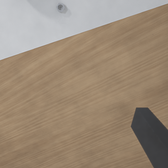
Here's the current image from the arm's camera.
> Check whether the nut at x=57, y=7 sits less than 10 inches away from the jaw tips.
Yes.
